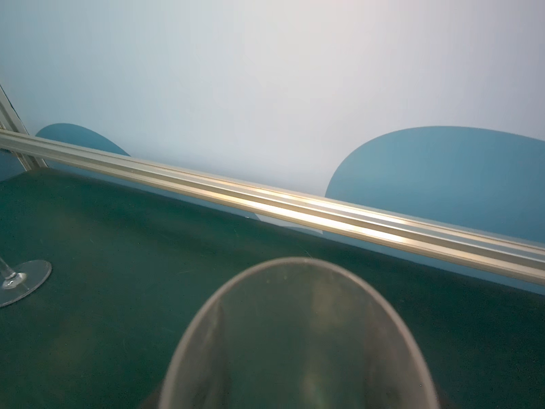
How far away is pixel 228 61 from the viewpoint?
0.987ft

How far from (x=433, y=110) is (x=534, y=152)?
10.8 centimetres

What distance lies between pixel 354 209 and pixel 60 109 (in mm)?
633

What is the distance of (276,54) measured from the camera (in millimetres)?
271

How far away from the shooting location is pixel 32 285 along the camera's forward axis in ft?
1.118

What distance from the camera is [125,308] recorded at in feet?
1.008

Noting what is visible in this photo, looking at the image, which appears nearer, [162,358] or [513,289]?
[162,358]

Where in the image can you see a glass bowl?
(297, 336)

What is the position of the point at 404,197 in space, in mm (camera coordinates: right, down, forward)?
(180, -10, 298)

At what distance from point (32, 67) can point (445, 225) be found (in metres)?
0.777

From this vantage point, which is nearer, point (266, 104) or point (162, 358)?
point (162, 358)

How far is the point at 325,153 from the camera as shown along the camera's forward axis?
1.027 ft

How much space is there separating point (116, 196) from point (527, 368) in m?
0.665

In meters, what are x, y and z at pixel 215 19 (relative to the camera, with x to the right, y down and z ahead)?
(-0.070, -0.218, 0.279)

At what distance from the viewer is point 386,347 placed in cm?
6.9

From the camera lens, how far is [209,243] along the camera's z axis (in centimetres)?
38.3

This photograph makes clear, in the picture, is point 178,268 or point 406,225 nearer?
point 406,225

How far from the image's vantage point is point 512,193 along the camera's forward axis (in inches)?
9.54
